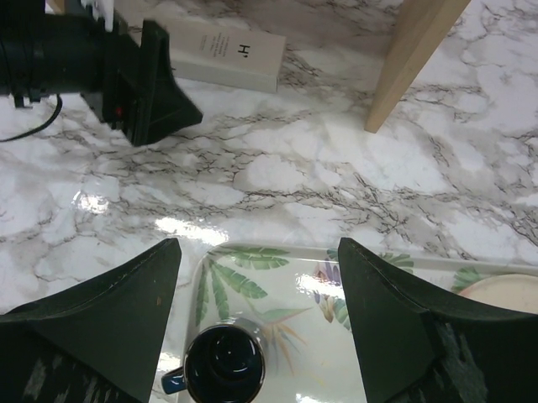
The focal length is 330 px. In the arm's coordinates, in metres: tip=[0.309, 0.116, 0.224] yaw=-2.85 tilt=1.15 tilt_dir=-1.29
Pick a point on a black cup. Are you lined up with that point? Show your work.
Black cup: pixel (224, 363)
Spot straight below the gripper: (264, 276)
Gap right in the image: about -0.034 m
Gap up in the image: about -0.075 m
Image right, in the arm's axes = (cos(yaw), sin(yaw)) = (cos(-2.85), sin(-2.85)) = (-0.958, -0.287)
Image up, in the arm's axes = (-sin(yaw), cos(yaw)) = (0.287, -0.958)
Move = gap right * image right + gap up * image up = -0.034 * (-0.958, -0.287) + (-0.075) * (0.287, -0.958) = (0.011, 0.082) m
Target = tip + move = (0.309, 0.116) + (0.011, 0.082) = (0.320, 0.198) m
Length of the move = sqrt(0.011^2 + 0.082^2) = 0.083 m
Lined up (within 0.02 m)? 0.083 >= 0.02, so no
